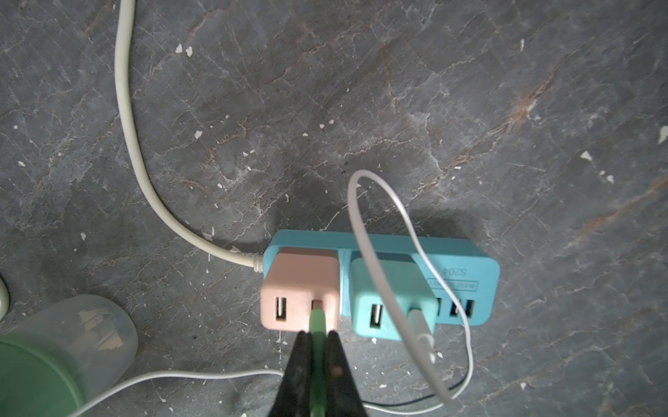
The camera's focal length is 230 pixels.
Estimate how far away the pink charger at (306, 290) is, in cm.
12.1
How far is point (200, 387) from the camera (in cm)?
23.1
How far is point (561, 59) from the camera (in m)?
0.152
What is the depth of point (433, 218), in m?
0.180
